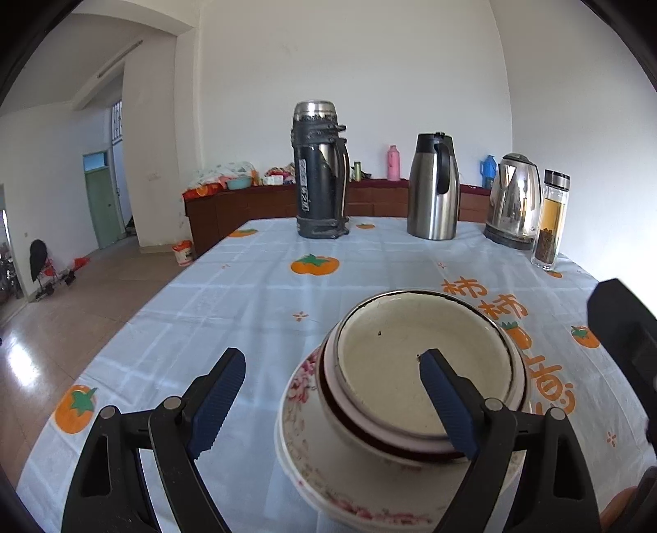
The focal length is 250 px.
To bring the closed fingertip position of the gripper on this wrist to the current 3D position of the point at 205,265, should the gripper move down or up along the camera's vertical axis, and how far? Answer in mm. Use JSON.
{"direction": "up", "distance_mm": 71}

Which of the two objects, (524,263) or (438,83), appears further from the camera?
(438,83)

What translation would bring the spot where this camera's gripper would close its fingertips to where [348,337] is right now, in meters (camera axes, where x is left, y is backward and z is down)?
(-0.010, -0.010, -0.004)

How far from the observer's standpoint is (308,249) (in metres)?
0.536

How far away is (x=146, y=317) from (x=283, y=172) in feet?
7.758

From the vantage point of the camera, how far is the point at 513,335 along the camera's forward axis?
0.251 meters

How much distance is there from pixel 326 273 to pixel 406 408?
0.306 m

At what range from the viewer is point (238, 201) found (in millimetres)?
2303

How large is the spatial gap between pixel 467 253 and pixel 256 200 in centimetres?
219.2

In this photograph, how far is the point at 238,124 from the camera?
90.25 inches

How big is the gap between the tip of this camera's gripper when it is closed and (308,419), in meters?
0.068

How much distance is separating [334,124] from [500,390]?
1.852 ft

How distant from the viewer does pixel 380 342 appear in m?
0.175

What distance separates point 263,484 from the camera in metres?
0.132

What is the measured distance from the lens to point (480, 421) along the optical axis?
6.1 cm

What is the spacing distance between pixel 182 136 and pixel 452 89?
3151mm

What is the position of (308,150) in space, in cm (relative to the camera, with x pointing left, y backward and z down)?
(5.2, -50.4, -29.4)

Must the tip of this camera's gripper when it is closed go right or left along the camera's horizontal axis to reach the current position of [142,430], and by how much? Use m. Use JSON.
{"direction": "left", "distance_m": 0.061}

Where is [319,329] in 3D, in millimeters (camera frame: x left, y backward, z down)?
(14, -295, 55)

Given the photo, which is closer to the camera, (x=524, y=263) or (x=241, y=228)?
(x=524, y=263)

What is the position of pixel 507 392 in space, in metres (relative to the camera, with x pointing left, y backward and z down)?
(-0.091, -0.098, 0.057)

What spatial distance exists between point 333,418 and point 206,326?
0.259 meters

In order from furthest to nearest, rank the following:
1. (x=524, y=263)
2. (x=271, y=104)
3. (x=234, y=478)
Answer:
(x=271, y=104) > (x=524, y=263) > (x=234, y=478)

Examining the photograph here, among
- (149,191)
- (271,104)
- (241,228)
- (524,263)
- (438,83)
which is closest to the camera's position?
(524,263)

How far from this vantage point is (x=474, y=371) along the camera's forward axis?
138mm

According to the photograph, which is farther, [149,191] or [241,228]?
[149,191]

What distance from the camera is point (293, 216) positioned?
231.6 cm
